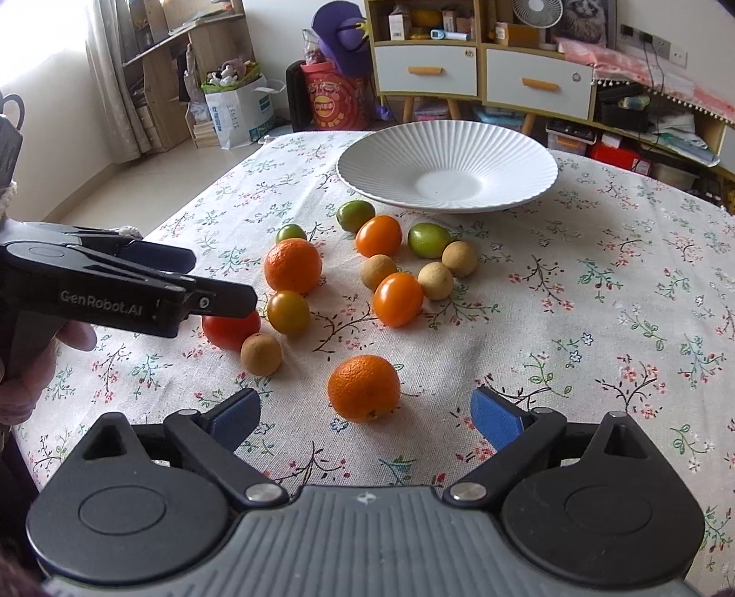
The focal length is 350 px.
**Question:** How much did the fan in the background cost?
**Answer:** I can't tell what the fan cost from a photo.

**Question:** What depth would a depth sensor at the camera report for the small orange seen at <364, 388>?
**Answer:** Approx. 161 mm

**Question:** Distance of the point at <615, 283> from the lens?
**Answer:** Approx. 218 mm

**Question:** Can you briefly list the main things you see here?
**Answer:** Small fruits, a fluted dish, a floral tablecloth, grippers, drawers, a fan

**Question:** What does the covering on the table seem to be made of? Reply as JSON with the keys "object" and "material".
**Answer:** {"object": "table covering", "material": "fabric"}

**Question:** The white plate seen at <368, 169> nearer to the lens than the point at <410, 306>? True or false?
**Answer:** False

